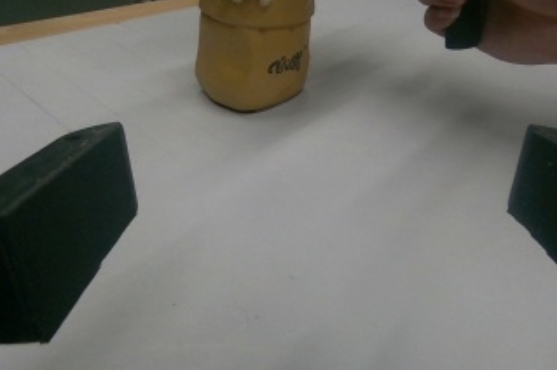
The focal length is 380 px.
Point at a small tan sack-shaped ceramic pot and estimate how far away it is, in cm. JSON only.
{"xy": [254, 35], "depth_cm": 23.5}
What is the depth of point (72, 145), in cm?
7.4
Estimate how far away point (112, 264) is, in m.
0.161
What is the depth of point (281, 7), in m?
0.235
